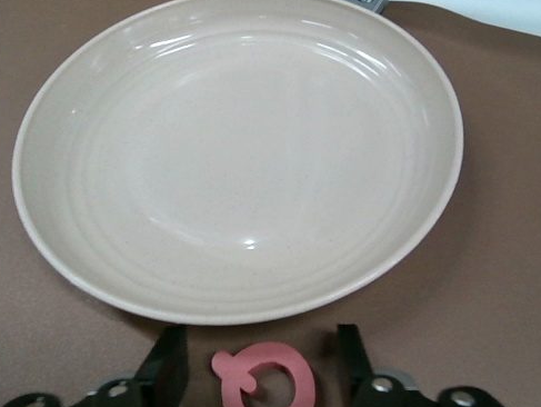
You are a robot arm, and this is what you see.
Looking at this photo, what's the depth of the point at x=37, y=251? A rough figure will do. Spell it out.
nineteen centimetres
What is the distance between the camera and the point at x=273, y=386? A rough figure will do. Spell it out.
sixteen centimetres
Order the point at x=188, y=130 and the point at x=299, y=235 by distance to the camera: which is closest?
the point at x=299, y=235
